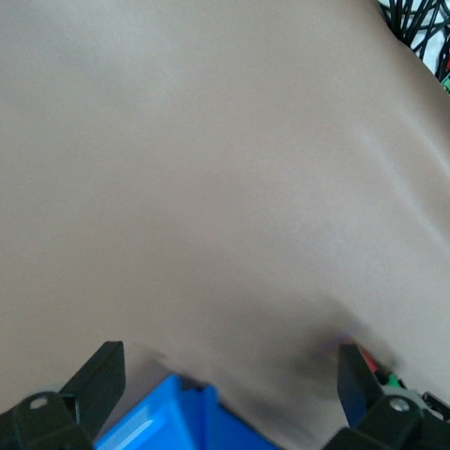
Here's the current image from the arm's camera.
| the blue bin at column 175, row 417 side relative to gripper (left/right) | left |
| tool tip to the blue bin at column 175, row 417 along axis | 24.5 cm |
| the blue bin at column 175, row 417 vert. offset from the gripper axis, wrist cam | 18.2 cm down |
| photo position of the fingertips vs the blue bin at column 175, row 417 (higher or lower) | higher |
